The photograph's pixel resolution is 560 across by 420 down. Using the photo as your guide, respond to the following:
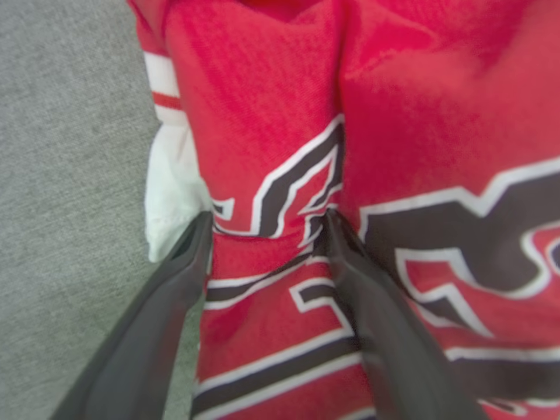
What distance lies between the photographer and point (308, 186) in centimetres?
9.2

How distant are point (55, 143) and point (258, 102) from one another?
60mm

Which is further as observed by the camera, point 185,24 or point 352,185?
point 352,185

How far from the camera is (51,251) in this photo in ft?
0.27

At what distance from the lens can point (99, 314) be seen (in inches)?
3.40

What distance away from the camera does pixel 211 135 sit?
0.08 metres

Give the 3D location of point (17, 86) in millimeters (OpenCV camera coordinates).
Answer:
(-74, -35, 71)

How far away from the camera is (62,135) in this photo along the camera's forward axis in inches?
2.94

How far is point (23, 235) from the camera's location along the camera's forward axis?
3.11 inches

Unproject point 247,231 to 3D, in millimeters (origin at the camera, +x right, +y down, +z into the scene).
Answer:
(-11, 7, 93)

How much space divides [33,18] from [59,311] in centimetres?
8.7

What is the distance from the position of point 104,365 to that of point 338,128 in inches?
3.37

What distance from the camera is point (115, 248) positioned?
0.270ft

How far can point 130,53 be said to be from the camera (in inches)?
2.85

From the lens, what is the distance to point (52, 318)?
0.09m

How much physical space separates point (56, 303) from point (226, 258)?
56mm

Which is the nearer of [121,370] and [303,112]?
[121,370]

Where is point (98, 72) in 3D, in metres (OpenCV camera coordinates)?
(-0.050, -0.038, 0.072)

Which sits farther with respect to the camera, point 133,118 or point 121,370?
point 133,118

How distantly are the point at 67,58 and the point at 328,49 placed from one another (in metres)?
0.07
